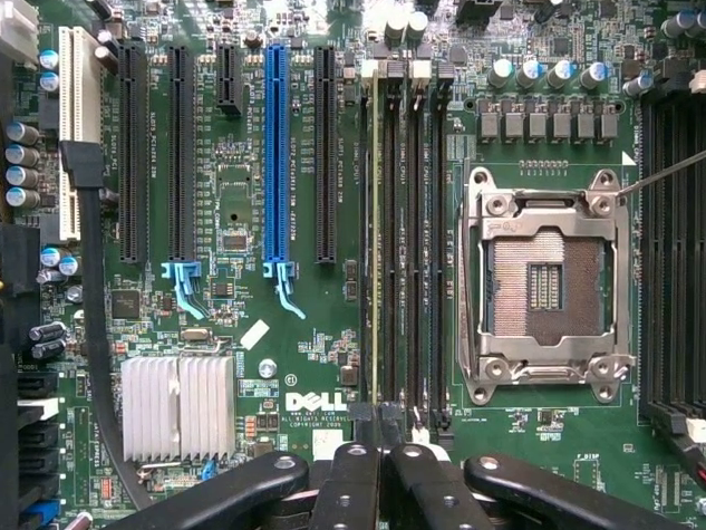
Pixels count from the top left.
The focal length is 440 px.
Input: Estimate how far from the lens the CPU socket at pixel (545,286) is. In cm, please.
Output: 19.1cm
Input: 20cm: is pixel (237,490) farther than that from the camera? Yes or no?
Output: no
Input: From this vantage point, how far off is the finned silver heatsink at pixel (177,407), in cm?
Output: 18.2cm
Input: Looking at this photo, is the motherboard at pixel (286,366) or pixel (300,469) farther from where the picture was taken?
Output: the motherboard at pixel (286,366)
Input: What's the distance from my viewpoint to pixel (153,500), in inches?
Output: 7.4in
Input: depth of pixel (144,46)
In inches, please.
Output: 7.5in
